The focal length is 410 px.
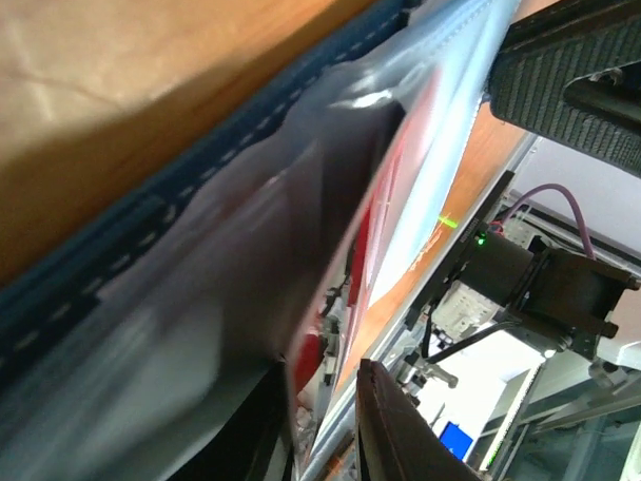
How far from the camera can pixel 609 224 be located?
63.1 centimetres

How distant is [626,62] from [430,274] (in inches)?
11.81

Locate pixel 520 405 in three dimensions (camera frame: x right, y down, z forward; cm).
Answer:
(133.5, 110.2, 273.6)

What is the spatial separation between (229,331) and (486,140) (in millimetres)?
195

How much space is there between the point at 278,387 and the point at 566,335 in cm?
35.6

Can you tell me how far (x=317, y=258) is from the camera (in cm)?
8.5

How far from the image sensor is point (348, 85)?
0.061m

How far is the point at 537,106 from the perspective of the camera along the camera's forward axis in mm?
92

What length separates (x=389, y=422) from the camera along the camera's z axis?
2.62 inches

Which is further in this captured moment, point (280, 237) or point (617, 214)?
point (617, 214)

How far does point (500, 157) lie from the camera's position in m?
0.331

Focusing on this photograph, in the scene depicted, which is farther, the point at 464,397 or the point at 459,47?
the point at 464,397

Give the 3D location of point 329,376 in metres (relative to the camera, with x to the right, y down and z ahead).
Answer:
(0.003, 0.039, 0.120)

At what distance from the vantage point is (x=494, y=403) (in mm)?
2805

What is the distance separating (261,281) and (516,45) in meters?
0.077

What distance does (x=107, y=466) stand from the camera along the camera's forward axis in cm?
6.3

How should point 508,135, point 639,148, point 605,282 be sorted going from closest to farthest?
point 639,148 < point 508,135 < point 605,282

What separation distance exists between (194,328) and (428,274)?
0.322m

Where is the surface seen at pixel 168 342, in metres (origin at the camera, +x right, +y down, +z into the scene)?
(-0.022, 0.014, 0.059)

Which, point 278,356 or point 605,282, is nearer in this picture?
point 278,356

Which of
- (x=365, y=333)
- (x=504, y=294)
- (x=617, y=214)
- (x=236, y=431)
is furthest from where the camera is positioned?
(x=617, y=214)

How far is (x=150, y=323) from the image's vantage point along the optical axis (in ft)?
0.176
